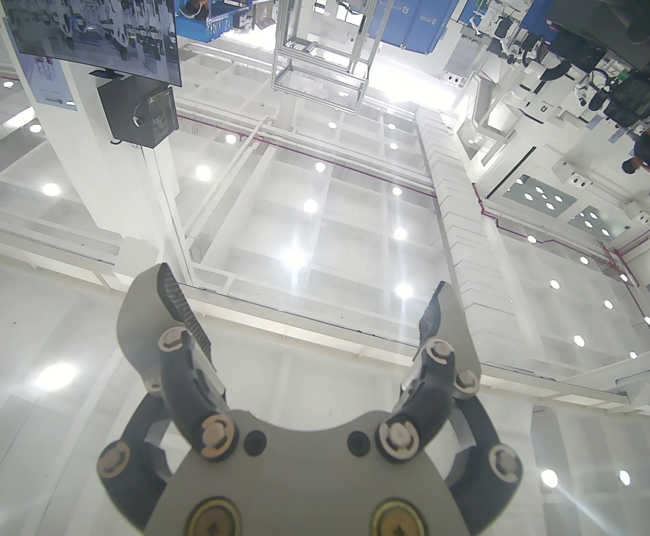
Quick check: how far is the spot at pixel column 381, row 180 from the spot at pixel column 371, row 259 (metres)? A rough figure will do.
My estimate is 2.10 m.

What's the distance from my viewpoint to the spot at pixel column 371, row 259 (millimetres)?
3768 mm from the camera.

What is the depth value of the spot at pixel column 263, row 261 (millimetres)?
Maybe 3384 mm.

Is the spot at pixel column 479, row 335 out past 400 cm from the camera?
nope

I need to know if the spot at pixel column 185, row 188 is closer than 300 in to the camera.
yep

